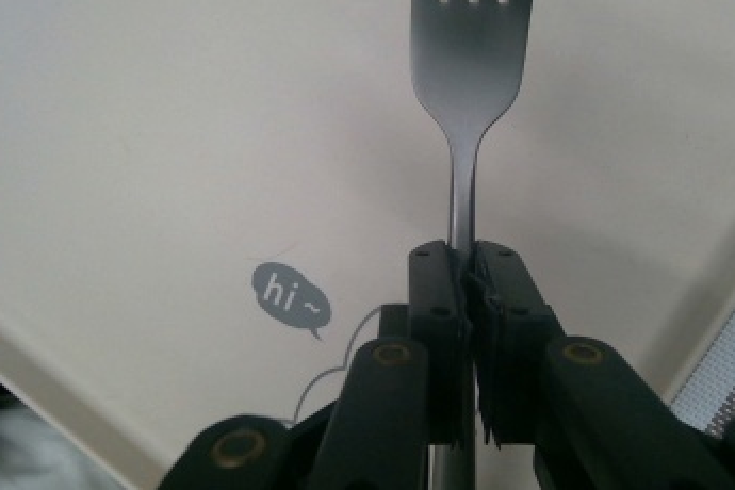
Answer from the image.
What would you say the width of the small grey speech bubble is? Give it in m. 0.018 m
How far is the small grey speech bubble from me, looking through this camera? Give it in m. 0.162 m
